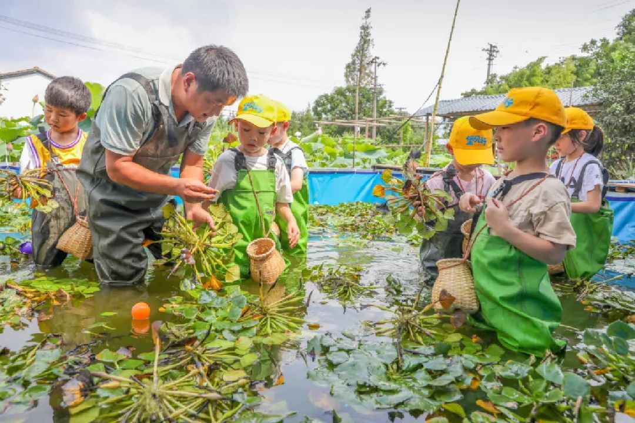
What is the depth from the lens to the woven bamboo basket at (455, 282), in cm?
241.4
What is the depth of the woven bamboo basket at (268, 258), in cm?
302.0
